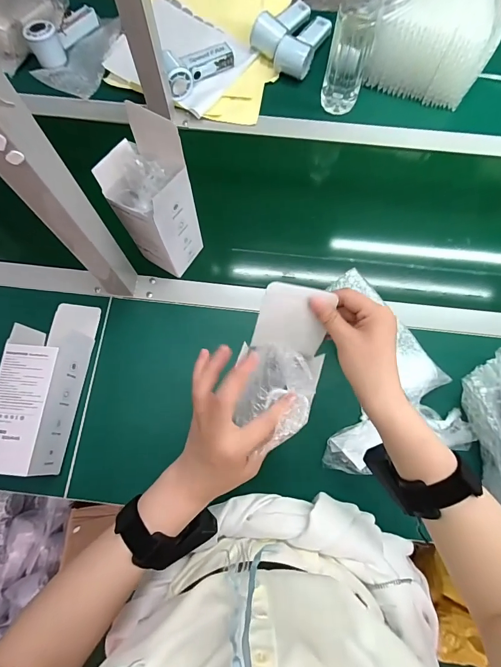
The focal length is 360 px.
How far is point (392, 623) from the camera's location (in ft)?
1.09

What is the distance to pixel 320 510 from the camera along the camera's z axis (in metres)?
0.37

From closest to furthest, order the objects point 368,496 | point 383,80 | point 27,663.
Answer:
point 27,663, point 368,496, point 383,80

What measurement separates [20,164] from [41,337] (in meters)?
0.30

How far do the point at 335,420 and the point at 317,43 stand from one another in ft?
2.24

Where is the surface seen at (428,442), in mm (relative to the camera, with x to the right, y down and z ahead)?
(147, 91, 302)

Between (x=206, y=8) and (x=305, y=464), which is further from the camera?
(x=206, y=8)

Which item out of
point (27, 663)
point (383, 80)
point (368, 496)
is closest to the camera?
point (27, 663)

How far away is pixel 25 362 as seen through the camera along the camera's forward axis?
0.48 metres

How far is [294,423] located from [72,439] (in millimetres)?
364

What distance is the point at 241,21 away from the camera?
72.8cm

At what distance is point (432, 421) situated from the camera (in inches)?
20.08

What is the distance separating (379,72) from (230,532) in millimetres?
789

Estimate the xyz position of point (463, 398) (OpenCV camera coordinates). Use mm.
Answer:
(307, 93, 525)

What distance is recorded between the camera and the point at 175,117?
66.7 cm

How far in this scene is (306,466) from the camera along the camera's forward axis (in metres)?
0.50

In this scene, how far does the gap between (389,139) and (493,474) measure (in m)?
0.59

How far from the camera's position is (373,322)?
314 mm

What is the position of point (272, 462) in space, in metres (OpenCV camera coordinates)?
(0.031, 0.179, 0.504)

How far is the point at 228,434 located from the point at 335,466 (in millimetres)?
255

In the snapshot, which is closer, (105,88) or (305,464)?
(305,464)

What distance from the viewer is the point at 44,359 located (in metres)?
0.48

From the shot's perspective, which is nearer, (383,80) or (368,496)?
(368,496)
